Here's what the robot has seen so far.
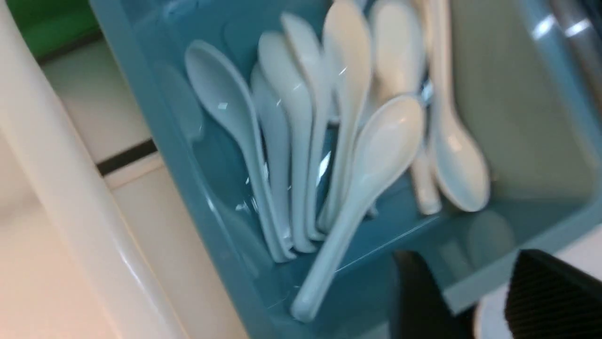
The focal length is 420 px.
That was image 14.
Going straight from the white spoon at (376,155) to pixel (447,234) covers 2.9 in.
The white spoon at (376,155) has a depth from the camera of 10.8 in.
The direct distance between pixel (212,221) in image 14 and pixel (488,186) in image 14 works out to 8.0 in.
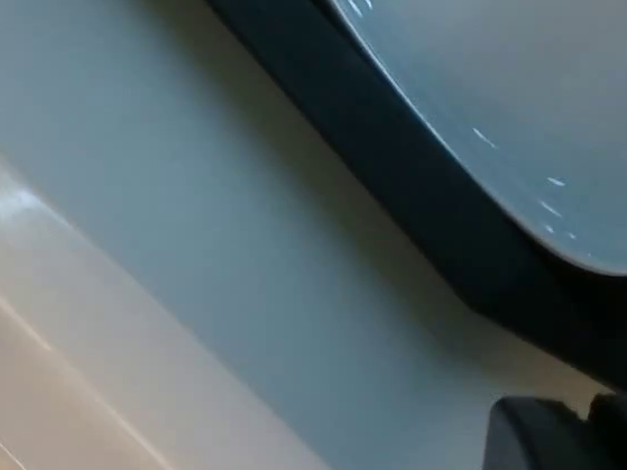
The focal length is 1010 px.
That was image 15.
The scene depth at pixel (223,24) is 13.2 in.
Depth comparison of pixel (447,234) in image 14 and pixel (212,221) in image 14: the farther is pixel (447,234) in image 14.
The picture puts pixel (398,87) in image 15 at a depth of 12.8 in.
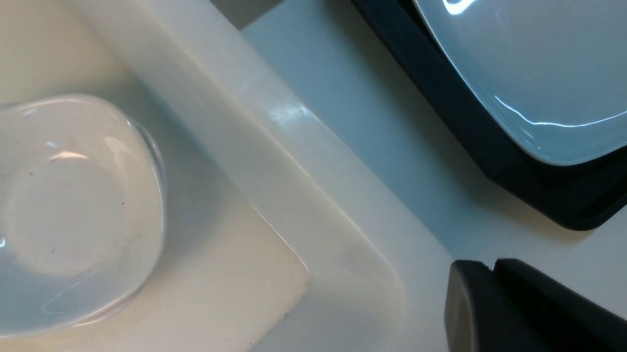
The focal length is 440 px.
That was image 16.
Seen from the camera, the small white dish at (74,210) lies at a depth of 11.0 in.
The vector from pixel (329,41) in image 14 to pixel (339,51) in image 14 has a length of 0.3 in.
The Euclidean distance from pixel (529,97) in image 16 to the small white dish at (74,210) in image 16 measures 12.4 in.
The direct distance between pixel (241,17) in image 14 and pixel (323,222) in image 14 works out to 6.0 in.
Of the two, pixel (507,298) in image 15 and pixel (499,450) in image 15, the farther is pixel (507,298) in image 15.
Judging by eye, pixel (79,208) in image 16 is 11.0 in from the camera.
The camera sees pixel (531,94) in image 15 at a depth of 13.7 in.
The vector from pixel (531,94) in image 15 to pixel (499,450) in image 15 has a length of 9.8 in.
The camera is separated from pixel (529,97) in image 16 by 12.5 in.
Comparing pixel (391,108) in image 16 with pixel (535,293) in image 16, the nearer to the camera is pixel (535,293) in image 16.
